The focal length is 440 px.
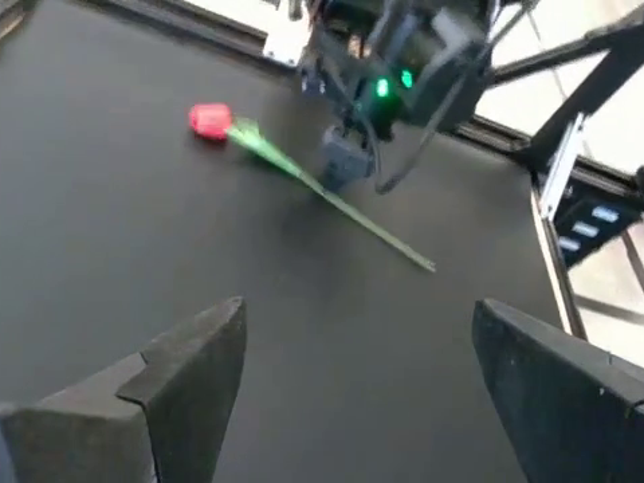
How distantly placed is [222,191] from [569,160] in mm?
494

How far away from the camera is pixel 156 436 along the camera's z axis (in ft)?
0.200

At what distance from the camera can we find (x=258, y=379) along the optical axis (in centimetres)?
35.2

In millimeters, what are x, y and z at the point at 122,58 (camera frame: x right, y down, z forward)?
(-241, -221, 526)

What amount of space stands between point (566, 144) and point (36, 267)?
2.173ft

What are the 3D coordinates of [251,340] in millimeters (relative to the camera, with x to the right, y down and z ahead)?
(-60, 84, 370)

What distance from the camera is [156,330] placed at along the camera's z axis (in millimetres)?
349

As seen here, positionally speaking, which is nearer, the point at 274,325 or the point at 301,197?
the point at 274,325

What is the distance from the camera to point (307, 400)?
13.97 inches

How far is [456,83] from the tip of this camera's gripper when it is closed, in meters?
0.282

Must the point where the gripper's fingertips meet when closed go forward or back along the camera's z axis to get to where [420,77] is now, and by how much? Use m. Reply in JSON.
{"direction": "forward", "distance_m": 0.224}

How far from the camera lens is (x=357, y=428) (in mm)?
354

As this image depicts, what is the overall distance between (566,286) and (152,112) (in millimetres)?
545

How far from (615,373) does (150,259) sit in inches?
14.69

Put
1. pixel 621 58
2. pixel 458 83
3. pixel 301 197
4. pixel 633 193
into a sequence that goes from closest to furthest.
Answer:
pixel 458 83
pixel 301 197
pixel 621 58
pixel 633 193

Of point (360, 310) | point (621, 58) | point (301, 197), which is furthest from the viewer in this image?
point (621, 58)

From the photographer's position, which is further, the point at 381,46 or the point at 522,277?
the point at 522,277

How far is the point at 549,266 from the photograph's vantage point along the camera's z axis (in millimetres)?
559

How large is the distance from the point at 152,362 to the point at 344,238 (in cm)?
40.6

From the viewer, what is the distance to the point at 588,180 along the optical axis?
700 mm

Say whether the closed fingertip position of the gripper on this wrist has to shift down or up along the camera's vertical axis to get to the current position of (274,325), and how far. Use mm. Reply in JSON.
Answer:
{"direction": "down", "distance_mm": 54}

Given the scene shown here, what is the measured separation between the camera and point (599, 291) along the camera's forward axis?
1966mm

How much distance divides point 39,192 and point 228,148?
0.631 ft

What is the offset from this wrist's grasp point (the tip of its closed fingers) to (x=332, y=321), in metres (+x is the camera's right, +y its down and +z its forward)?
(-0.002, 0.055, 0.297)

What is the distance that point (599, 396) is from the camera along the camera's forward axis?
0.207 feet

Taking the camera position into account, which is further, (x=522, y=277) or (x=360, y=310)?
(x=522, y=277)

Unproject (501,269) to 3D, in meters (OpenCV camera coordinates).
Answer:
(0.218, 0.034, 0.525)
